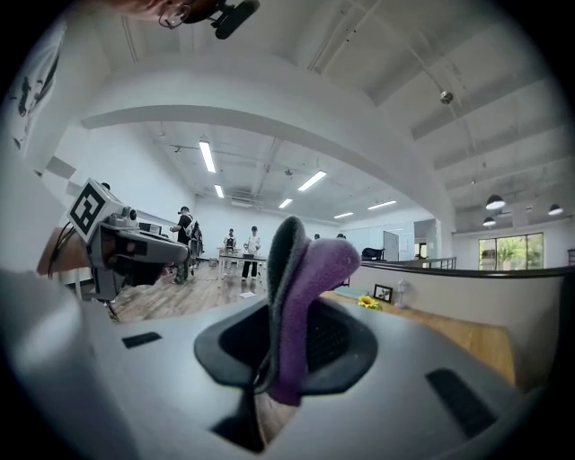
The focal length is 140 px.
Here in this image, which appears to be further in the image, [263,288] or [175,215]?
[175,215]

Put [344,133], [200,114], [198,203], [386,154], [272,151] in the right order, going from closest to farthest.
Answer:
[200,114], [344,133], [386,154], [272,151], [198,203]

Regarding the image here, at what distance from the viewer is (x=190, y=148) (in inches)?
108.97

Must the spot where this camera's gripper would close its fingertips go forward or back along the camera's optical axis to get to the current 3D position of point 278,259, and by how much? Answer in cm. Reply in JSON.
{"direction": "back", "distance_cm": 2.7}

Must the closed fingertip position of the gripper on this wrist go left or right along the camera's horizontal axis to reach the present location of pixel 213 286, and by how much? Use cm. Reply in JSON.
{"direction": "left", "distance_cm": 173.0}

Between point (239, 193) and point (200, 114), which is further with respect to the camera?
point (239, 193)

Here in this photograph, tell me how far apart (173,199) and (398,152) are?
19.897 feet

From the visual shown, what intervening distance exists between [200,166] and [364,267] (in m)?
4.806

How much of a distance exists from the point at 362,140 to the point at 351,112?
0.497 m

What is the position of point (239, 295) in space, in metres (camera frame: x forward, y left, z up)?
(2.546, 1.000, -1.411)

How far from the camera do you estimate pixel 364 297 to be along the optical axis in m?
0.505

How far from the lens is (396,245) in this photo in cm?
354.5

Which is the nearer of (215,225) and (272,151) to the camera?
(272,151)

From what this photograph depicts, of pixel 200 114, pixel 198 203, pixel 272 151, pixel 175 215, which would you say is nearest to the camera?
pixel 200 114

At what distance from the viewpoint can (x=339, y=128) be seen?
4.111 feet

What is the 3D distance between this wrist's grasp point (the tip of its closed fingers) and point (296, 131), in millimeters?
1387

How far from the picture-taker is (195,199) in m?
5.108

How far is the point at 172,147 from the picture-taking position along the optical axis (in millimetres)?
2646

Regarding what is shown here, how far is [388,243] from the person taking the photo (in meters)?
3.278

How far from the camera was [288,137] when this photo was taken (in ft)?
3.937

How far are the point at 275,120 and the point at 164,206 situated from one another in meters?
4.328

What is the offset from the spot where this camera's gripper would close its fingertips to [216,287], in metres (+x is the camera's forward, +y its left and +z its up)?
(2.669, 1.652, -1.337)

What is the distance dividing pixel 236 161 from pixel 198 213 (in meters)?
3.082

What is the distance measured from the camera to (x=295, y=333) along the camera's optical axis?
77 mm

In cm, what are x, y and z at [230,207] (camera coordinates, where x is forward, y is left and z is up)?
(549.7, 244.6, 81.9)

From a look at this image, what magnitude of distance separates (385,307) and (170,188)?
5.462 metres

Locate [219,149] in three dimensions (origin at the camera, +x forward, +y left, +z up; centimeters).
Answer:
(300.2, 175.6, 200.5)
